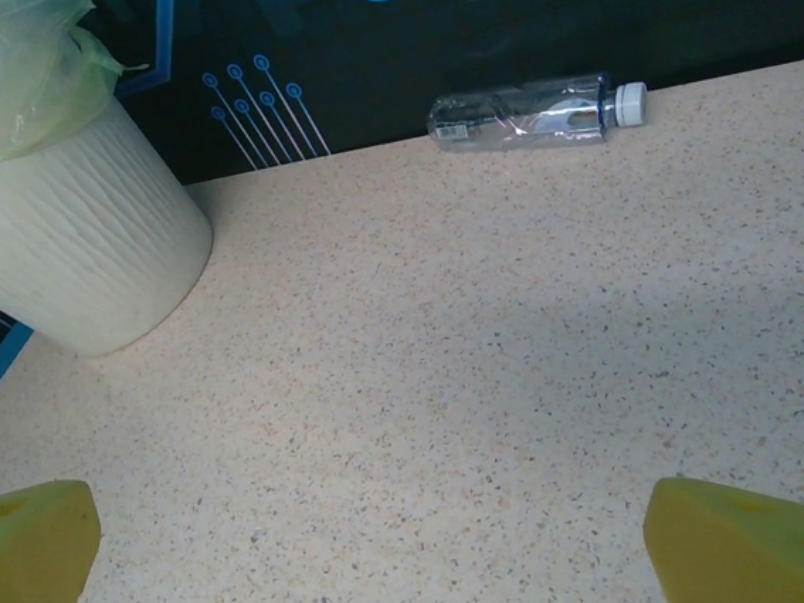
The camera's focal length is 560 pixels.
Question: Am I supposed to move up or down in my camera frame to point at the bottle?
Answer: Up.

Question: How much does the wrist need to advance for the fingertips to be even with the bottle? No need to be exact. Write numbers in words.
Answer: Sixteen inches.

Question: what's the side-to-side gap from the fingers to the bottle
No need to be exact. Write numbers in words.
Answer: Right by seven inches.

